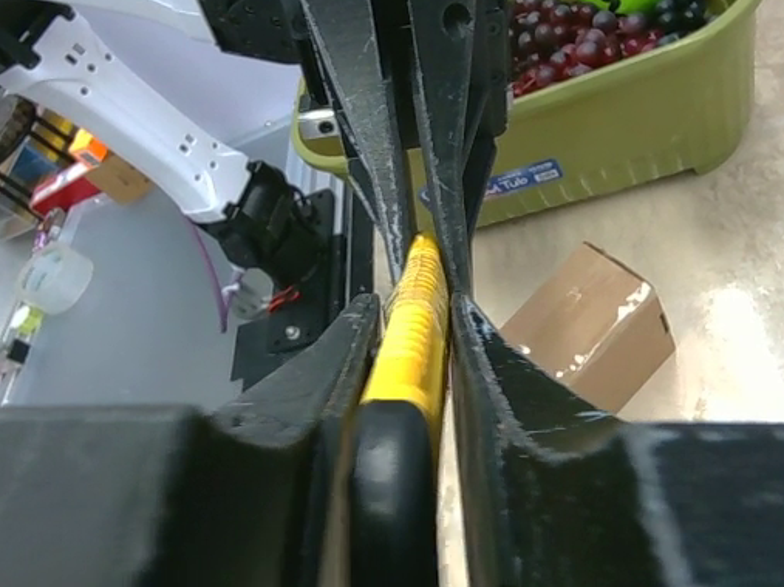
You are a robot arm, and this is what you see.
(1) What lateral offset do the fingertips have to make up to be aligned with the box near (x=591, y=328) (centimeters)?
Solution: right 10.8cm
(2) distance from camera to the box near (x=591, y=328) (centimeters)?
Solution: 37.8cm
